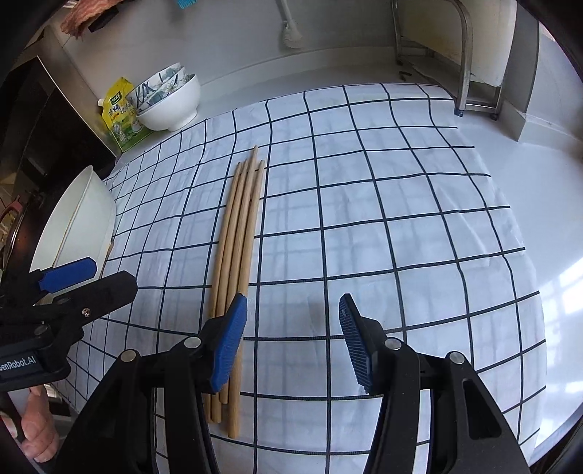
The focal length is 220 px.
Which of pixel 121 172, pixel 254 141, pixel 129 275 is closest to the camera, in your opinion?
pixel 129 275

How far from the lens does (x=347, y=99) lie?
203 mm

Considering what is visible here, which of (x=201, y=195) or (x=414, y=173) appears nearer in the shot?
(x=414, y=173)

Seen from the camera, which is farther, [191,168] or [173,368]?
[191,168]

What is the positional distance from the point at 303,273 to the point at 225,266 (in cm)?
5.9

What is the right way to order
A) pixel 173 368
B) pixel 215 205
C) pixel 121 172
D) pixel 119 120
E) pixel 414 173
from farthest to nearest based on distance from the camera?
pixel 119 120
pixel 121 172
pixel 215 205
pixel 414 173
pixel 173 368

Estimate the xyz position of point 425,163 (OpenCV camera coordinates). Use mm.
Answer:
(119, -77, 164)

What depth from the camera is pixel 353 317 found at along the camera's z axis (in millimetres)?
95

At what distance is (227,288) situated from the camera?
0.511 feet

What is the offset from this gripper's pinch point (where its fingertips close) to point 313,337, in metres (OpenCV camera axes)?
(0.011, 0.018, 0.001)

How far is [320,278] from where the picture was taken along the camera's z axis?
147 mm

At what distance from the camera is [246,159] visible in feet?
0.737

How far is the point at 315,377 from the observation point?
11.8cm

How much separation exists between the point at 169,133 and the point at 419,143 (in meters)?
0.420

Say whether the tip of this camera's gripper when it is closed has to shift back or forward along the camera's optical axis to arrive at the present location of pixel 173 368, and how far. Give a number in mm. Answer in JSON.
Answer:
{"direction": "back", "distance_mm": 68}

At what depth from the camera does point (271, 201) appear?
0.615 ft

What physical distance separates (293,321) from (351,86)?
0.825ft

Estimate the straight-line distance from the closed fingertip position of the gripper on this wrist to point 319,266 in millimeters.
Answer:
37

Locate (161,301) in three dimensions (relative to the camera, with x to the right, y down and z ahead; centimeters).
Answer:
(-11.7, 4.7, 17.1)

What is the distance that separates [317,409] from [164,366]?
9.1cm

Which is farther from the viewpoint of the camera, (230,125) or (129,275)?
(230,125)

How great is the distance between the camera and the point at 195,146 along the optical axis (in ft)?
0.862

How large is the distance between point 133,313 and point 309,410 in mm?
180

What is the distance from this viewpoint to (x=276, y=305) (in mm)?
146

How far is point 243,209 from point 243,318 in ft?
0.339

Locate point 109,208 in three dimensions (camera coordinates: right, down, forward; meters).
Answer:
(-0.260, -0.058, 0.236)

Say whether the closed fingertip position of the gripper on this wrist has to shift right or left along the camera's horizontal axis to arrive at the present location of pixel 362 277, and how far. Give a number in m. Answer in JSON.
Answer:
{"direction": "right", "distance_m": 0.044}
